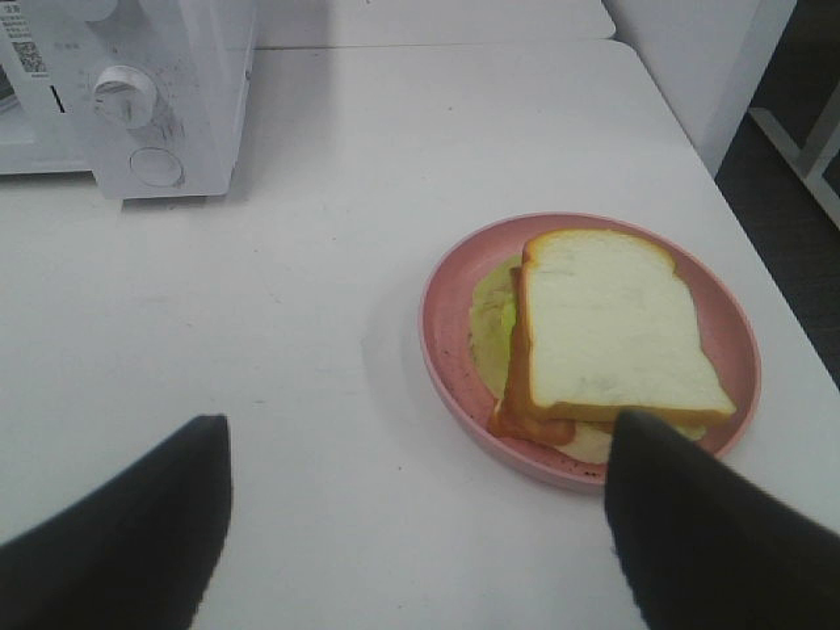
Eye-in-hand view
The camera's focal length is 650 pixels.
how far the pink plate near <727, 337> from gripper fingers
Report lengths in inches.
14.3 in
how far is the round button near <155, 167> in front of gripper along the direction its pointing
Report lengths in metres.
0.385 m
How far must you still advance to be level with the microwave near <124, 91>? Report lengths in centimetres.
33.7 cm
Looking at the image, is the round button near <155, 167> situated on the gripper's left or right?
left
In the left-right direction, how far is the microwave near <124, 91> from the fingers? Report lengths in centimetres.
17.9 cm to the left
